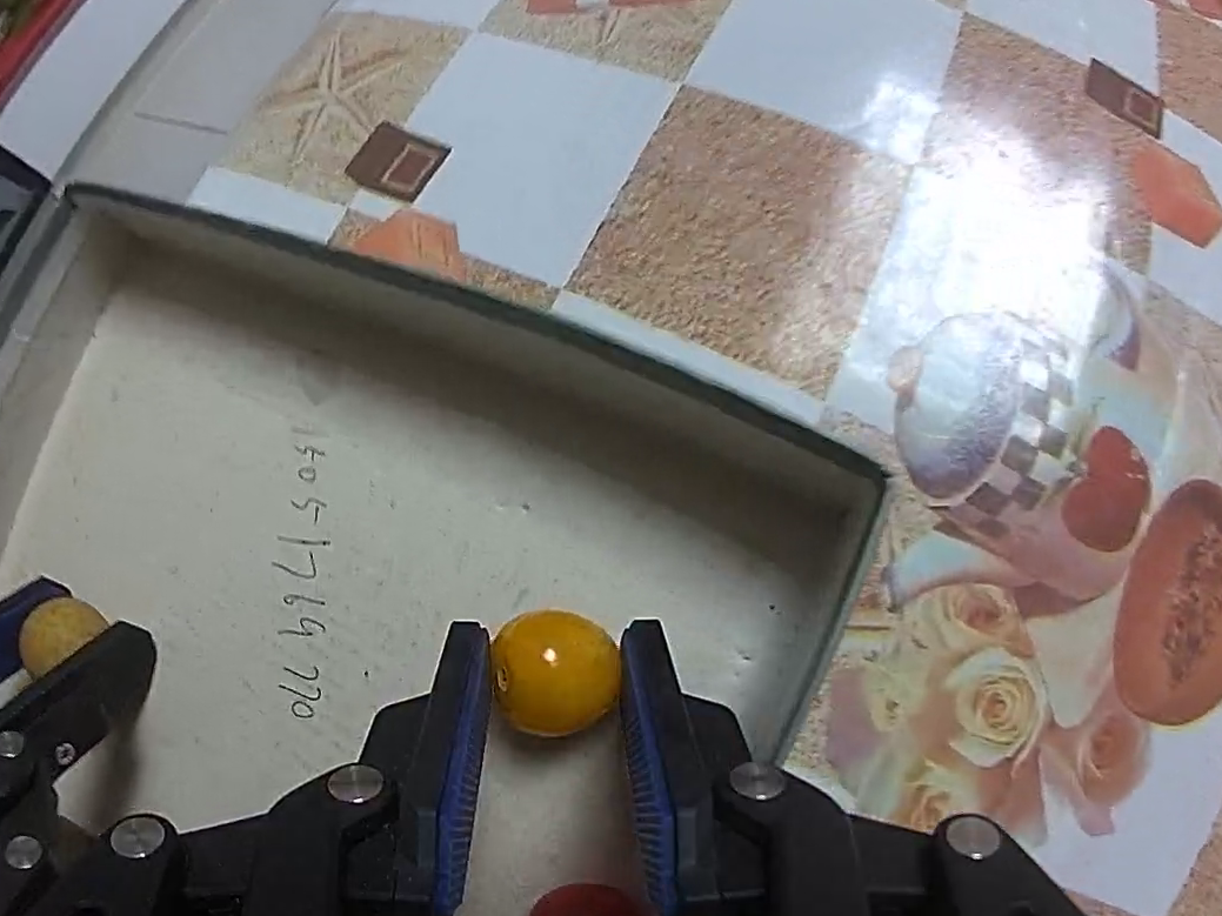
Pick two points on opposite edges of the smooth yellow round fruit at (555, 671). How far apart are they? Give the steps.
Actual size ≈ 2.2 cm
Edge pixels: (555, 609), (555, 739)
Size in pixels = 739 − 609 = 130 px
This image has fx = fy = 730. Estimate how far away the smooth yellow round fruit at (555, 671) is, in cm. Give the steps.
Distance = focal length × actual size / size in pixels = 730 × 2.2 / 130 = 12.4 cm
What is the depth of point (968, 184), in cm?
14.0
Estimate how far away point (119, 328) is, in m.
0.181
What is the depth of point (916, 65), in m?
0.151
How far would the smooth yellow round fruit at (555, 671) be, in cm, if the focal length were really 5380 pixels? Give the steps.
Distance = focal length × actual size / size in pixels = 5380 × 2.2 / 130 = 91.0 cm
